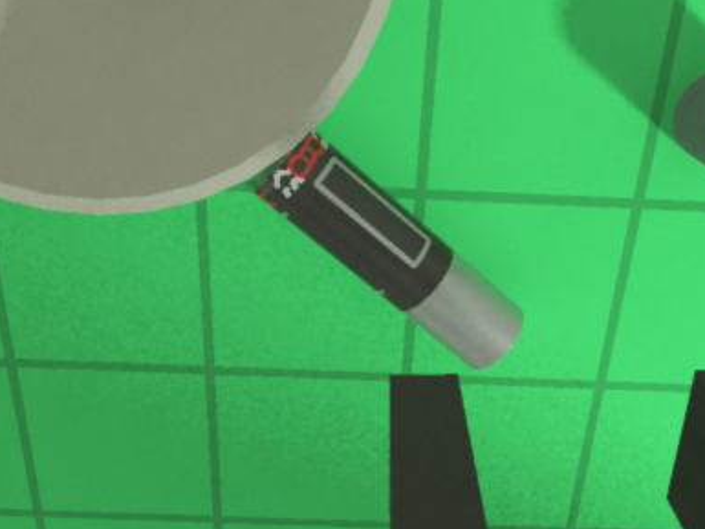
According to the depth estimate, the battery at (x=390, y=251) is 143 millimetres from the camera.
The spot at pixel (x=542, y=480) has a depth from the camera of 192 millimetres.
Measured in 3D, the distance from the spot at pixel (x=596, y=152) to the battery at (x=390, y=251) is 52 millimetres.
